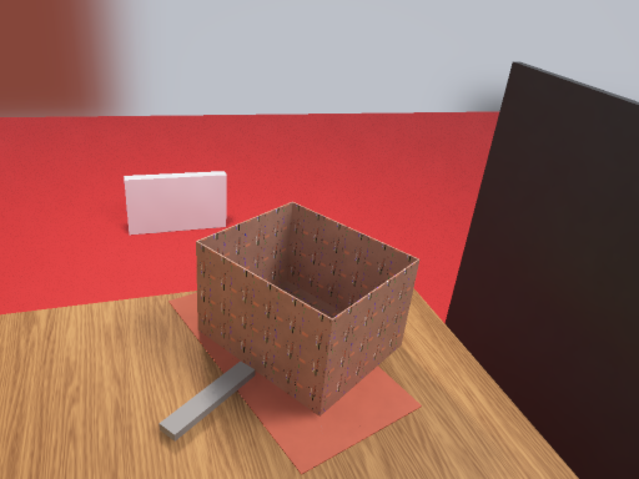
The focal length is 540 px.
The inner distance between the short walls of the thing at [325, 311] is 29.9cm.
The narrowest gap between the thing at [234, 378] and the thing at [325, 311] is 0.9cm.
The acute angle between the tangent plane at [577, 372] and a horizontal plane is 90 deg.
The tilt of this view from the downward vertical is 61 deg.
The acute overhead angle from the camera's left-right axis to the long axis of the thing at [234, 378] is 55 deg.
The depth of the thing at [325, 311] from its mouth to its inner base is 19.3cm.
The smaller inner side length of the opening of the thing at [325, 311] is 24.5cm.
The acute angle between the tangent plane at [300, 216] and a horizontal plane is 90 deg.
